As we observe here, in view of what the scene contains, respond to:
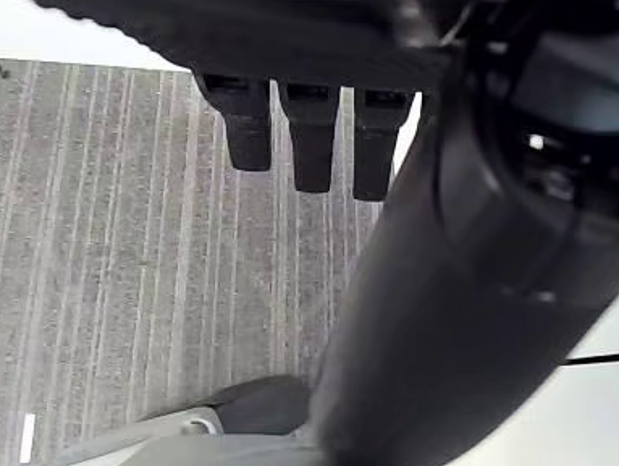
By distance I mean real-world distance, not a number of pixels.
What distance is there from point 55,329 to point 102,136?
257 millimetres

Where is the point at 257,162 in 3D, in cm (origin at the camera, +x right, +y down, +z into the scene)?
(-1.5, -2.2, 15.1)

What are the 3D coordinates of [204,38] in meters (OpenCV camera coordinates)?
(-0.013, -0.025, 0.064)

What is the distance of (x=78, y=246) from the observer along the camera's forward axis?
2.264 ft

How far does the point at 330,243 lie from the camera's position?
0.718 meters

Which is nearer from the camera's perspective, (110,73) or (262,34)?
(262,34)

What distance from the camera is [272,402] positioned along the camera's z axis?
2.087ft

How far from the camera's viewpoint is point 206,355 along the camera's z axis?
0.670 meters

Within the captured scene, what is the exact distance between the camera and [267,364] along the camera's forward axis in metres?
0.673

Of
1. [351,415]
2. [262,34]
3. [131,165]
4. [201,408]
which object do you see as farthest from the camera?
[131,165]

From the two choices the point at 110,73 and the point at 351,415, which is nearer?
the point at 351,415

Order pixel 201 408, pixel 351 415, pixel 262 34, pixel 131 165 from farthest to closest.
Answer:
pixel 131 165
pixel 201 408
pixel 351 415
pixel 262 34

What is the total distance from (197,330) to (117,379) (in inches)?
4.03

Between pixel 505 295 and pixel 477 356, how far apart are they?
13 millimetres

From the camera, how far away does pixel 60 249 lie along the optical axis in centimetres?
68.8

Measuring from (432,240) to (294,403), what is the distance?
615 millimetres

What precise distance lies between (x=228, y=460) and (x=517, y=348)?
0.200ft

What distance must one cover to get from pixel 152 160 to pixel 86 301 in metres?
0.200

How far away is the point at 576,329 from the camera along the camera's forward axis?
60 mm

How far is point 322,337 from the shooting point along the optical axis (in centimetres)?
68.5

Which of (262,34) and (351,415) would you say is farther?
(351,415)

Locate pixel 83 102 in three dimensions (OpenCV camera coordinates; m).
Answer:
(-0.312, -0.185, 0.740)

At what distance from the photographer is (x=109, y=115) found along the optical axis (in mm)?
738
